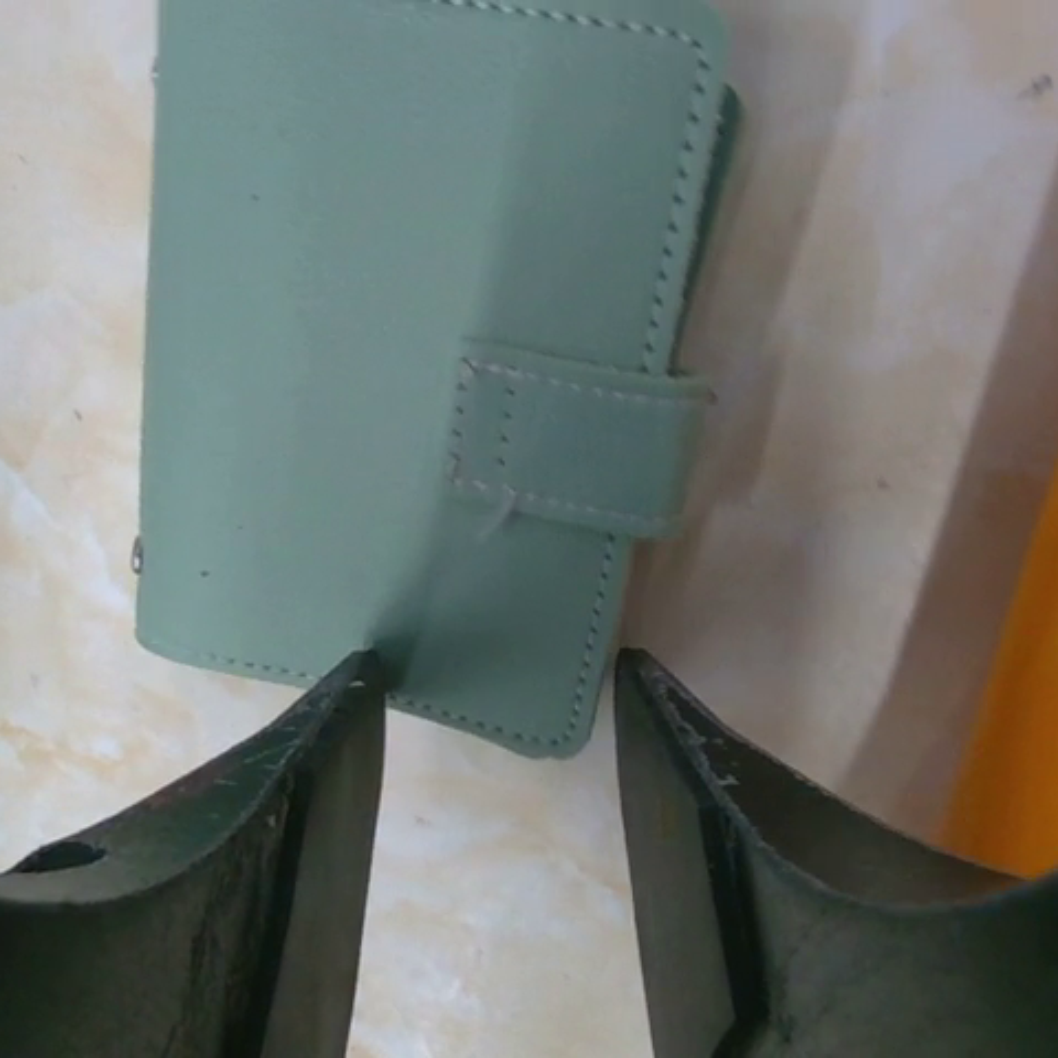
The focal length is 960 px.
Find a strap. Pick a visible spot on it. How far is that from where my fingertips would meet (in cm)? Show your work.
Where the fingertips would meet: pixel (499, 667), depth ≈ 14.9 cm
Strap: pixel (574, 430), depth ≈ 12.1 cm
Forward = object depth - fingertip depth = 12.1 - 14.9 = -2.8 cm
Right of the fingertips ≈ 1.0 cm
Down from the fingertips ≈ -3.4 cm
Straight-line distance = √(forward² + right² + down²) = √((-2.8)² + 1.0² + (-3.4)²) = 4.5 cm
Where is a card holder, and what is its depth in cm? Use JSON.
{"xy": [437, 155], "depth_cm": 11.7}
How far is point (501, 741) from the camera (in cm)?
14.1
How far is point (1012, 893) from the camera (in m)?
0.04
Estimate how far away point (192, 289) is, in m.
0.13
